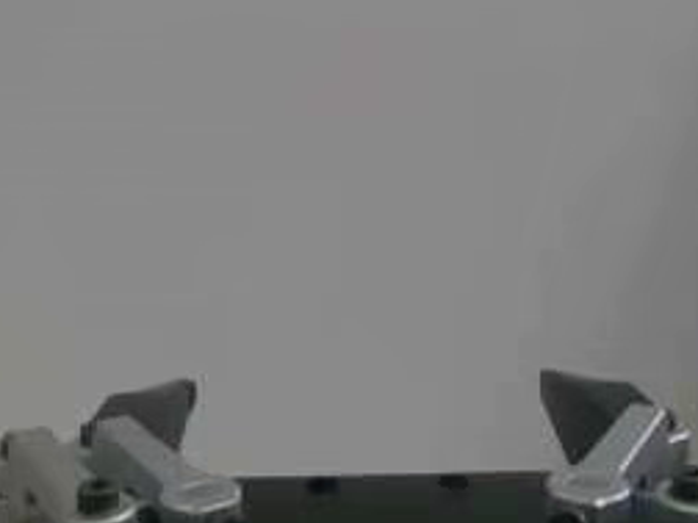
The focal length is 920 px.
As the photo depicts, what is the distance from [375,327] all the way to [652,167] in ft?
0.71

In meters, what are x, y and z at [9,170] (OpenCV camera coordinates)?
(-0.211, -0.057, 0.563)

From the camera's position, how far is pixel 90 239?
1.874ft

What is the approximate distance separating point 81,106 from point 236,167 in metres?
0.10

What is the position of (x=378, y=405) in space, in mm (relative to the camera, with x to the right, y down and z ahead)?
(18, 91, 588)

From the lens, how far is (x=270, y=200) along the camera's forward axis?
57.7 cm

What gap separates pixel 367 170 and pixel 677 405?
10.31 inches

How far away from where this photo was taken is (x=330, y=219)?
22.87 inches

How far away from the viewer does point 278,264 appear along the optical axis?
57.8 cm

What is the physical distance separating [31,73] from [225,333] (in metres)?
0.20

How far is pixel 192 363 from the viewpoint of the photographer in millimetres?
573

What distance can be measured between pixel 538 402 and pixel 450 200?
144mm

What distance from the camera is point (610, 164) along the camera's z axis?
0.61 m

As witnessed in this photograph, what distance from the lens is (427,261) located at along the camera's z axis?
1.937 ft

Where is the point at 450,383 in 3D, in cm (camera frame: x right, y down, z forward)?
(6.5, 7.7, 59.4)

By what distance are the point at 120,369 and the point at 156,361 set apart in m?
0.02

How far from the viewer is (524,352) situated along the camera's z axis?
0.60 m

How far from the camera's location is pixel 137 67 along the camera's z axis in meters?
0.57
